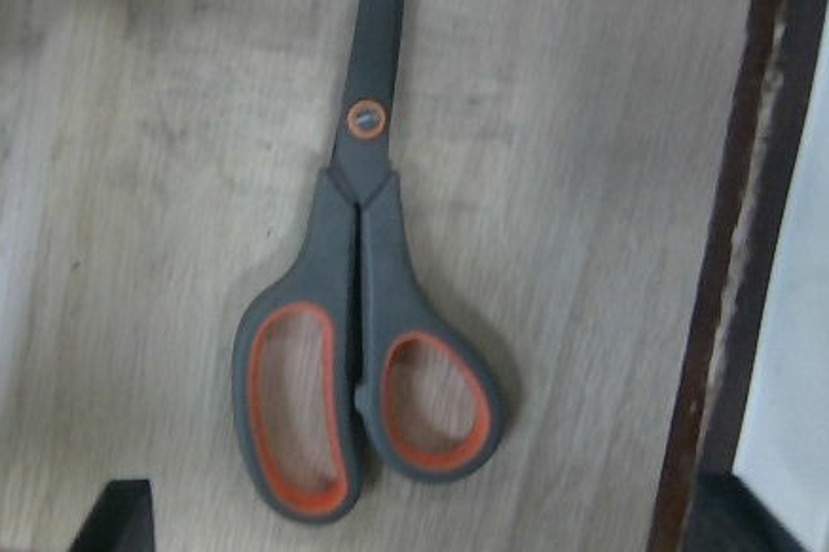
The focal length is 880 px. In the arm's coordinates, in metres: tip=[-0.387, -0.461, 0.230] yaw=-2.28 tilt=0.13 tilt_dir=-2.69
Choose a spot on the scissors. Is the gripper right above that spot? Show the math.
Scissors: pixel (350, 291)
Where the gripper would land: (350, 325)
Error right in the image ≈ 0.000 m
Error up in the image ≈ 0.009 m
Image right, in the arm's axes = (cos(yaw), sin(yaw)) = (cos(-2.28), sin(-2.28)) = (-0.651, -0.759)
Image up, in the arm's axes = (-sin(yaw), cos(yaw)) = (0.759, -0.651)
Move = error right × image right + error up × image up = 0.000 × (-0.651, -0.759) + 0.009 × (0.759, -0.651) = (0.007, -0.006) m
New position = tip + move = (-0.387, -0.461) + (0.007, -0.006) = (-0.380, -0.467) m
Distance to move = √(0.007² + (-0.006)²) = 0.009 m
Lined up (within 0.02 m)? 0.009 < 0.02, so yes
